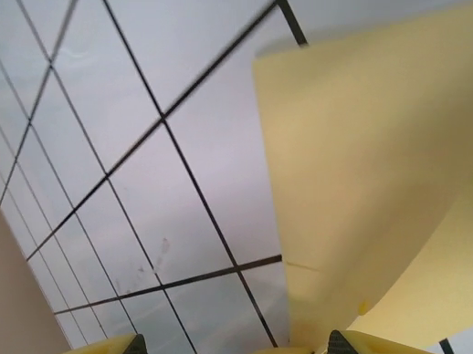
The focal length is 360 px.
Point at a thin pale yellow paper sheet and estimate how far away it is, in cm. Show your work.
Location: (380, 118)
Edge pixels: (386, 26), (429, 338)
Apparent size = √((429 − 386)² + (338 − 26)²) = 315 px
Physical size ≈ 12.0 cm
Distance = focal length × physical size / apparent size = 360 × 12.0 / 315 = 13.7 cm
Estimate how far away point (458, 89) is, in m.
0.11
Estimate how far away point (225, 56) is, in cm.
16.6
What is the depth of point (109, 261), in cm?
35.2
